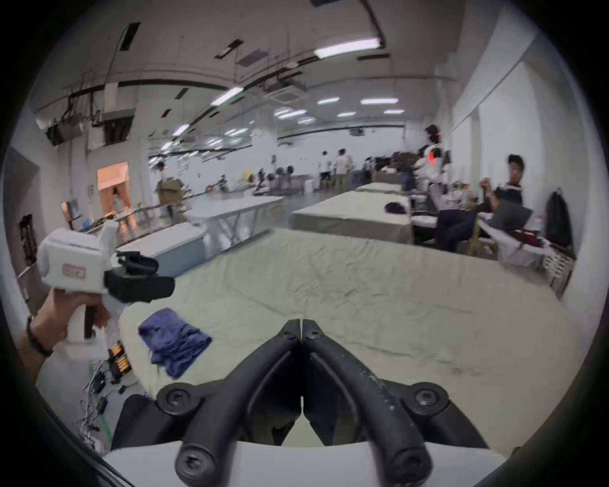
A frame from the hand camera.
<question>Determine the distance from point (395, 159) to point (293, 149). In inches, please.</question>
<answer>Approx. 168.8in</answer>
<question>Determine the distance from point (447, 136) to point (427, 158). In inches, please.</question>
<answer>Approx. 173.8in</answer>
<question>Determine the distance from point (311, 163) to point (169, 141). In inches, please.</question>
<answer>Approx. 273.4in</answer>
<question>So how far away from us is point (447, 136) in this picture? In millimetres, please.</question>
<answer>Approx. 3894mm</answer>
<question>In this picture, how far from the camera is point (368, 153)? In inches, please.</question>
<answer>Approx. 256.9in</answer>
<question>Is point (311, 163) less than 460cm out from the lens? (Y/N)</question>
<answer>N</answer>
